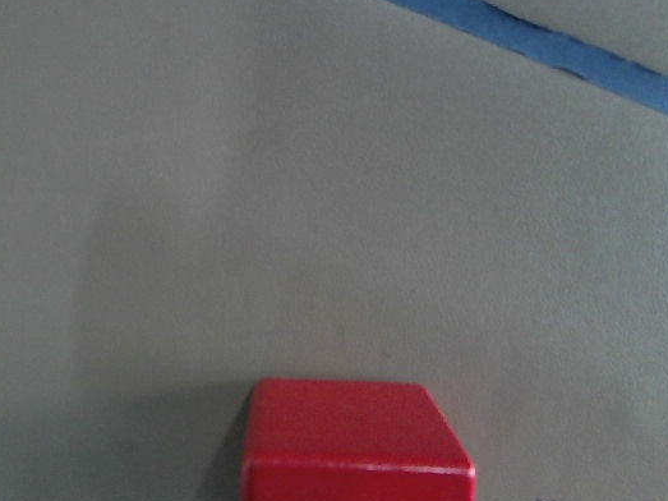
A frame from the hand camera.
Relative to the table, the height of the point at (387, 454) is 4.8 centimeters.
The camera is 17.3 centimeters above the table.
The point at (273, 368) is 0.0 centimeters above the table.
